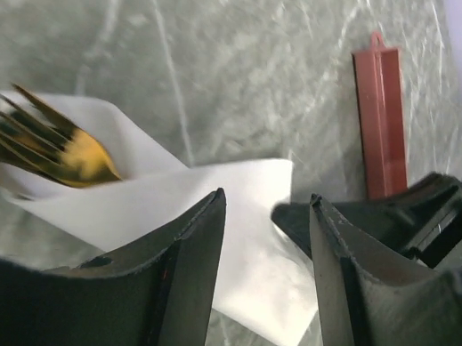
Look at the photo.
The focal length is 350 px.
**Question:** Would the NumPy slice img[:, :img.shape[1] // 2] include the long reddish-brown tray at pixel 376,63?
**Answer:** no

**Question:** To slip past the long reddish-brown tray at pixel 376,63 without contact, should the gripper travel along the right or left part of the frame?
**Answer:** left

